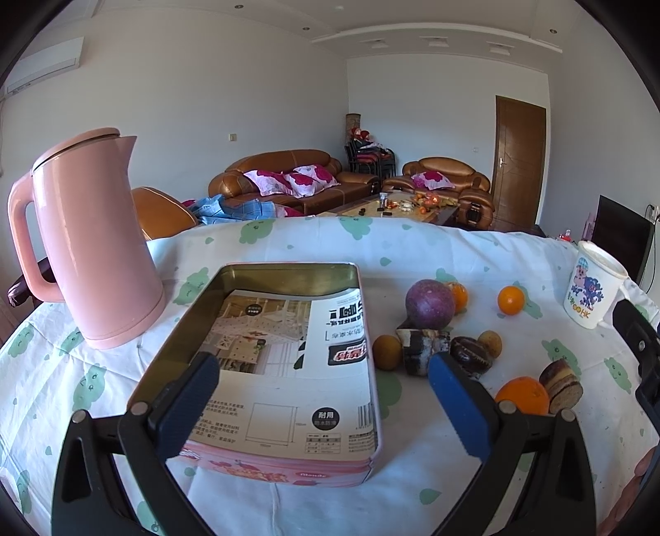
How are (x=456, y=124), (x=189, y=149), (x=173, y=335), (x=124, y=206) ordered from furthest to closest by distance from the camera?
1. (x=456, y=124)
2. (x=189, y=149)
3. (x=124, y=206)
4. (x=173, y=335)

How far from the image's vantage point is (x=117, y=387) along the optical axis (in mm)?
161

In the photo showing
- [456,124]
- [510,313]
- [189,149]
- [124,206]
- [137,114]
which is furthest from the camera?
[456,124]

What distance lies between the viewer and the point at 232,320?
25.5cm

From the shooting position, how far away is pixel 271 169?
8.477ft

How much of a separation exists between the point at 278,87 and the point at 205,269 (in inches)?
134.73

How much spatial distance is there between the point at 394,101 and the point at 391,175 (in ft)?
4.527

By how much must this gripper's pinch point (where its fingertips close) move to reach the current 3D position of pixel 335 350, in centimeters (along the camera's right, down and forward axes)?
(1.1, 2.5, 8.6)

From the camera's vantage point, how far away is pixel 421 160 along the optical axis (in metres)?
3.361

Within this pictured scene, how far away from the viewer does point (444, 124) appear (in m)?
3.145

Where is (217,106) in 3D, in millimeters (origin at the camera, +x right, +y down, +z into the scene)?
(-1131, -1878, 2052)

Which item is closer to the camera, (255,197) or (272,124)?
(255,197)

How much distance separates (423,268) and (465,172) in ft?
12.183

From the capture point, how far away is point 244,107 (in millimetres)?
2318

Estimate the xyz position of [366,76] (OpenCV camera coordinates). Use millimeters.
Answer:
(787, -3675, 3339)

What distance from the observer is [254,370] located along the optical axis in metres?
0.196

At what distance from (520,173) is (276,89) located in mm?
3853

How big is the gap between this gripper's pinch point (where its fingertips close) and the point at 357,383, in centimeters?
7.2

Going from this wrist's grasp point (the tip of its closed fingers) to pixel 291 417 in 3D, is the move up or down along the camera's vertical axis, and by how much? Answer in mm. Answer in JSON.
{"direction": "down", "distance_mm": 62}

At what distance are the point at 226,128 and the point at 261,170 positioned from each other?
732 mm

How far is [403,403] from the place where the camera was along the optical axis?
16.7 centimetres

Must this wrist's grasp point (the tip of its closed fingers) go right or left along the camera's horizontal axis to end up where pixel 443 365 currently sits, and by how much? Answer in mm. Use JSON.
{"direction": "right", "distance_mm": 48}

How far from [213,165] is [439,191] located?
274.9cm

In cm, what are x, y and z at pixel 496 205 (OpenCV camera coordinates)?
(286.4, -126.3, 329.8)

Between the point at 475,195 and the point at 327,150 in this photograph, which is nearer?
the point at 475,195

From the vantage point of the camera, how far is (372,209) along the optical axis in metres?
1.791

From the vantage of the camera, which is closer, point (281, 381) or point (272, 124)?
point (281, 381)
